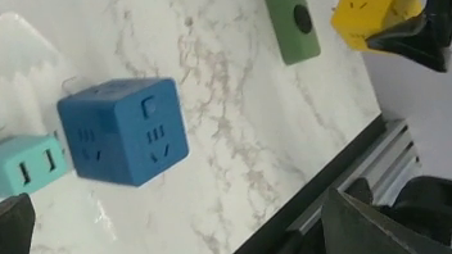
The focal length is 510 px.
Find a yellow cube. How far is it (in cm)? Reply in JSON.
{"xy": [375, 3], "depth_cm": 49.5}
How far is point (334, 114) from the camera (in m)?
0.686
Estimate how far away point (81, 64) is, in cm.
41.1
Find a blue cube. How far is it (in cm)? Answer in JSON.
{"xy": [125, 128], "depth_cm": 31.4}
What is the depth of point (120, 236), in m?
0.409
